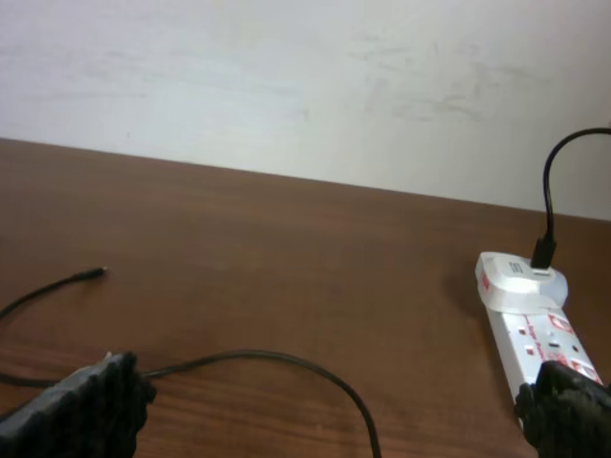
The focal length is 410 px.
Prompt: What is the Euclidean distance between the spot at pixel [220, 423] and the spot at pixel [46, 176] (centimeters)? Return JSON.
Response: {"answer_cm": 46.4}

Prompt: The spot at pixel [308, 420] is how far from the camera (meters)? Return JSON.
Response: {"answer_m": 0.277}

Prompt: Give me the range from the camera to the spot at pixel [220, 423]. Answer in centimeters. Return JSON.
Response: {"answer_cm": 27.2}

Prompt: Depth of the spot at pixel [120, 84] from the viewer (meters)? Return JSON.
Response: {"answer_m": 0.613}

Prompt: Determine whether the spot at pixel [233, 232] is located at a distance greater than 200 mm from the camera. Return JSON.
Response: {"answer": true}

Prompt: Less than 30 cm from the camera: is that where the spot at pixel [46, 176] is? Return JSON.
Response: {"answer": false}

